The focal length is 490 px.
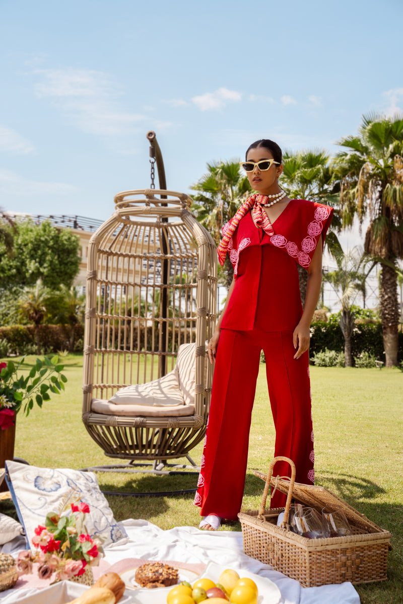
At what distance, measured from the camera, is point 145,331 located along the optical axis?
16.1ft

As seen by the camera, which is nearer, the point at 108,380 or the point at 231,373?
the point at 231,373

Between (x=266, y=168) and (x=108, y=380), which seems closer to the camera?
(x=266, y=168)

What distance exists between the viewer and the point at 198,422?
3.36 m

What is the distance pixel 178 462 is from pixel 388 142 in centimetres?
1268

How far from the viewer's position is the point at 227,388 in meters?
2.76

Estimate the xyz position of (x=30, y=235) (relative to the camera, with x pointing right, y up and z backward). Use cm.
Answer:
(-865, 335, -2492)

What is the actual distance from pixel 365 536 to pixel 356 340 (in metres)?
15.8

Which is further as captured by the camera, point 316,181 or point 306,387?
point 316,181

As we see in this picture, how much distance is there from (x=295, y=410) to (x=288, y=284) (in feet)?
2.22

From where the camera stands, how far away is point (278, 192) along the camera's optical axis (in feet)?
9.16

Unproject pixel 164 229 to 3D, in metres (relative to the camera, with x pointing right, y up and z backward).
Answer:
(-0.36, 0.71, -4.82)

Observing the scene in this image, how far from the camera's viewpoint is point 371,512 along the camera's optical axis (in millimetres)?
2869

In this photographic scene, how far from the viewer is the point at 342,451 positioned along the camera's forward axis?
476 cm

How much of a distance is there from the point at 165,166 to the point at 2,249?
71.0 feet

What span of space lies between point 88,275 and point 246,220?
1.37 m

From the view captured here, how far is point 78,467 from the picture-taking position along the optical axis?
4207 millimetres

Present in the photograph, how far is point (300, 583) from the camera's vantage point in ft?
6.44

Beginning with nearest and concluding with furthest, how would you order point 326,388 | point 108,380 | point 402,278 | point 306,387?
point 306,387 → point 108,380 → point 326,388 → point 402,278

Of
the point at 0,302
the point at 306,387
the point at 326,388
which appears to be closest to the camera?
the point at 306,387

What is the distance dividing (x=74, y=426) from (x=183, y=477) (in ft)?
9.61

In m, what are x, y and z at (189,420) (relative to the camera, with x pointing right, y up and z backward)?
(-0.08, -0.80, -3.34)

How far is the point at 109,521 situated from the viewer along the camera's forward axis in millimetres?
2461
